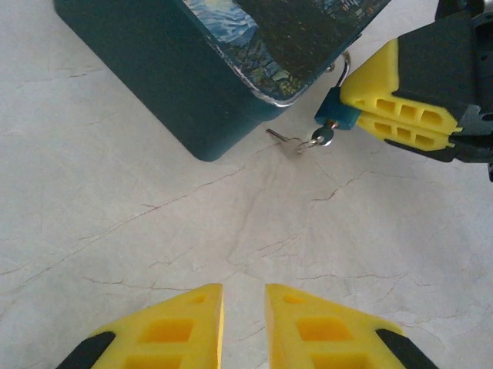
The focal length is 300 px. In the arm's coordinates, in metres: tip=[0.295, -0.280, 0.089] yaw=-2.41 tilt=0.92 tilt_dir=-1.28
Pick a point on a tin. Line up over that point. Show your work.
Tin: pixel (177, 77)
Going straight down, the gripper lands at: (176, 299)
Offset right in the image ~ -0.020 m
Offset up in the image ~ 0.095 m
Image right, in the arm's axes = (cos(yaw), sin(yaw)) = (cos(-2.41), sin(-2.41)) = (-0.744, -0.668)
Image up, in the arm's axes = (-sin(yaw), cos(yaw)) = (0.668, -0.744)
Move = offset right * image right + offset up * image up = -0.020 * (-0.744, -0.668) + 0.095 * (0.668, -0.744) = (0.078, -0.057) m
Target = tip + move = (0.295, -0.280) + (0.078, -0.057) = (0.373, -0.337) m
Length of the move = sqrt(0.078**2 + (-0.057)**2) = 0.097 m
Lined up to begin with (within 0.02 m)? 0.097 >= 0.02, so no
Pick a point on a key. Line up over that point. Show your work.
Key: pixel (280, 136)
Going straight down, the gripper lands at: (176, 299)
Offset right in the image ~ 0.065 m
Offset up in the image ~ 0.105 m
Image right, in the arm's axes = (cos(yaw), sin(yaw)) = (cos(-2.41), sin(-2.41)) = (-0.744, -0.668)
Image up, in the arm's axes = (-sin(yaw), cos(yaw)) = (0.668, -0.744)
Move = offset right * image right + offset up * image up = 0.065 * (-0.744, -0.668) + 0.105 * (0.668, -0.744) = (0.022, -0.122) m
Target = tip + move = (0.295, -0.280) + (0.022, -0.122) = (0.317, -0.402) m
Length of the move = sqrt(0.022**2 + (-0.122)**2) = 0.124 m
Lined up to begin with (within 0.02 m)? 0.124 >= 0.02, so no
